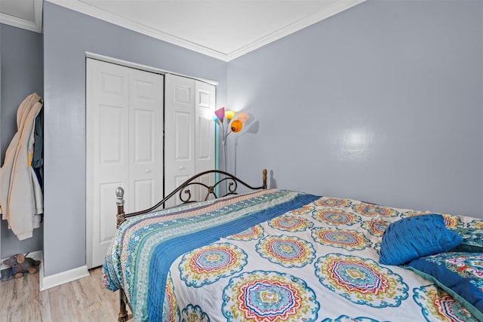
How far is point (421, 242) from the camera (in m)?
0.987
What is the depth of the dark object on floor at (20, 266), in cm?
233.0
